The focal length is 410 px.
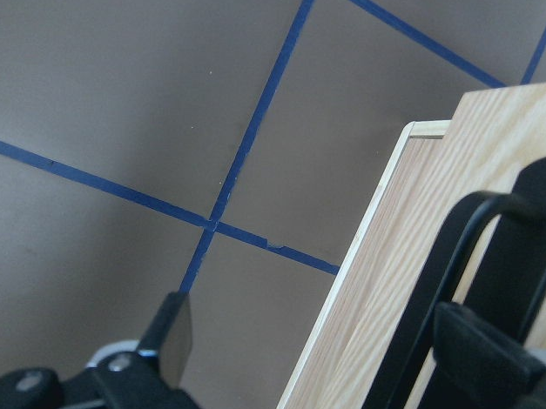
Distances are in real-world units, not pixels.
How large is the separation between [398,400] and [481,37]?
37.5 centimetres

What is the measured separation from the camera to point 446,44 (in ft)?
1.253

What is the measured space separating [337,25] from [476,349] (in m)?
0.315

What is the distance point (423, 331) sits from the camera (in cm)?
13.4

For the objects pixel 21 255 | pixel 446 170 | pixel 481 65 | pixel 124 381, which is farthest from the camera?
pixel 481 65

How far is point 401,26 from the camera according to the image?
14.55 inches

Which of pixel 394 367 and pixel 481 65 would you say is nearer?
pixel 394 367

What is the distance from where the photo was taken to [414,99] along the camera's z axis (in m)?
0.384

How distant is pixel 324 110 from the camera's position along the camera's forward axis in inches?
14.47

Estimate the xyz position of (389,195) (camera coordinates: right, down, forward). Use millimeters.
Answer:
(105, -8, 365)

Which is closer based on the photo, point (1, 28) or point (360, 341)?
point (360, 341)

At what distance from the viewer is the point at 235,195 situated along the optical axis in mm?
364

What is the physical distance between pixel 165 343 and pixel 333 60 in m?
0.310

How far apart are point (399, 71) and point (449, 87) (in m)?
0.056

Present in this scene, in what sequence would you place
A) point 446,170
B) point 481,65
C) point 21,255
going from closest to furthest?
point 446,170, point 21,255, point 481,65

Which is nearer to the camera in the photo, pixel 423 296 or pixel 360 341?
pixel 423 296

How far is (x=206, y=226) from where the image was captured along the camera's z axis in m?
0.363

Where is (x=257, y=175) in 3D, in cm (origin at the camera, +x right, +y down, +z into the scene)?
(-1.4, -2.6, 36.5)

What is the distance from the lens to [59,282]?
1.133 feet

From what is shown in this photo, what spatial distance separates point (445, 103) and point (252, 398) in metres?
0.347

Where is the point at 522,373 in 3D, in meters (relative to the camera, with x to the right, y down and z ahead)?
(0.057, 0.039, 0.092)

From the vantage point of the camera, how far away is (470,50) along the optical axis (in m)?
0.388

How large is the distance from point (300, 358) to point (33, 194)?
281mm
